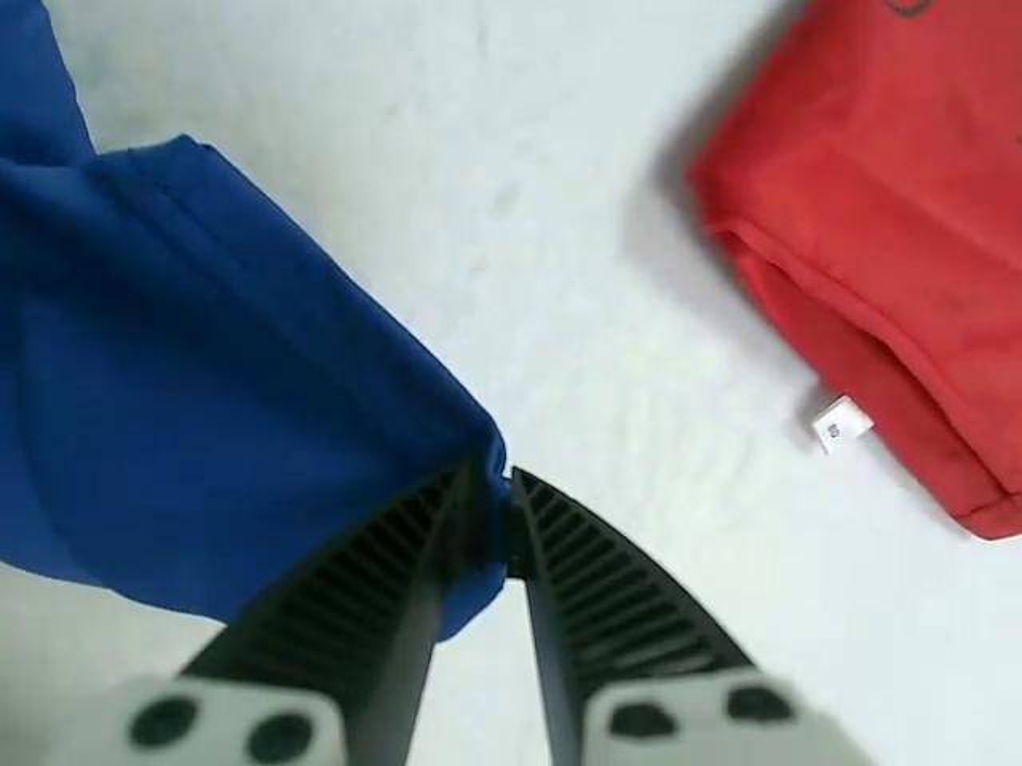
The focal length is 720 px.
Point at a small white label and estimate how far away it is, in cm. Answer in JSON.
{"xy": [842, 425], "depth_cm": 22.4}
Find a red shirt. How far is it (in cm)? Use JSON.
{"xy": [879, 209], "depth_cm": 19.9}
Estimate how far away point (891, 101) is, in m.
0.20
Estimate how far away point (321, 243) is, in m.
0.20
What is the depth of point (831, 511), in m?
0.23
